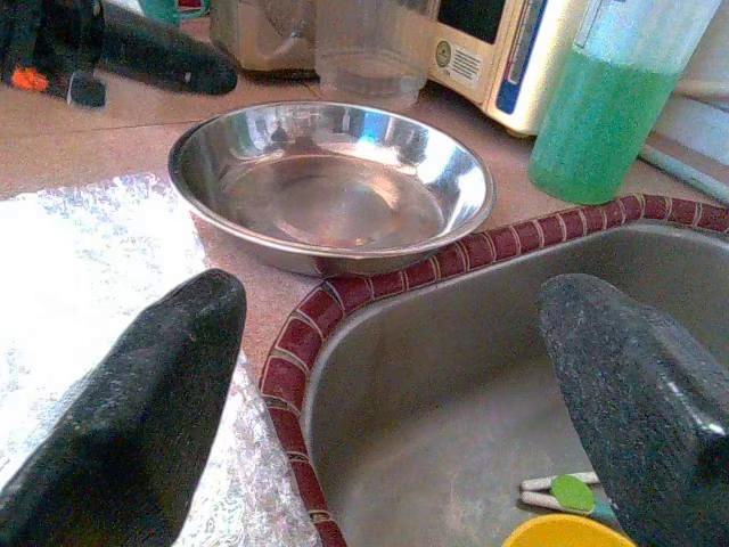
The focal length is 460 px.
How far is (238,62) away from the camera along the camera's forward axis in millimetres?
399

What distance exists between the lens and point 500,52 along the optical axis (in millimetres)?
314

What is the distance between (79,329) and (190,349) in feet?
0.35

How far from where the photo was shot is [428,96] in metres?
0.40

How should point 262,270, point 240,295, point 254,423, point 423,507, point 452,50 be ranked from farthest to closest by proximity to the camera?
point 452,50 > point 423,507 > point 262,270 > point 254,423 > point 240,295

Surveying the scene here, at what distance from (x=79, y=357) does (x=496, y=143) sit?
12.10 inches

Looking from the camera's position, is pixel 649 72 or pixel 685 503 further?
pixel 649 72

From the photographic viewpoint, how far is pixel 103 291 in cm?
16.8

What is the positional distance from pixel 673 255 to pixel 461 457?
0.20 meters

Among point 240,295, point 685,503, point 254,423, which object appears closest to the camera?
point 685,503

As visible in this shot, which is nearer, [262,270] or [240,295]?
[240,295]

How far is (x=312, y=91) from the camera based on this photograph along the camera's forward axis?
0.40 metres

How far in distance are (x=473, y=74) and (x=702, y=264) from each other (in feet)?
0.68

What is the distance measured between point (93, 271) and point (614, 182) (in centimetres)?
29.1

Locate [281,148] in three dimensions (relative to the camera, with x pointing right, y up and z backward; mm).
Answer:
(-53, 77, -292)

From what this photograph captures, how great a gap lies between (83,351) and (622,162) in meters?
0.29

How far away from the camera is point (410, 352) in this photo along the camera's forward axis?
26.0 centimetres

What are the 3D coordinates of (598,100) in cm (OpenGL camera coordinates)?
(13.3, 9.5, -25.7)

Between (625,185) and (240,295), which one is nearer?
(240,295)

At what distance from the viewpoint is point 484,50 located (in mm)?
326

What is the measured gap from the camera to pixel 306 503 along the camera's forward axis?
13.1cm

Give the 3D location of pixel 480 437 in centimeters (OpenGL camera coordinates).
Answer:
(8.3, -12.2, -32.7)

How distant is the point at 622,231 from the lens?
11.93 inches
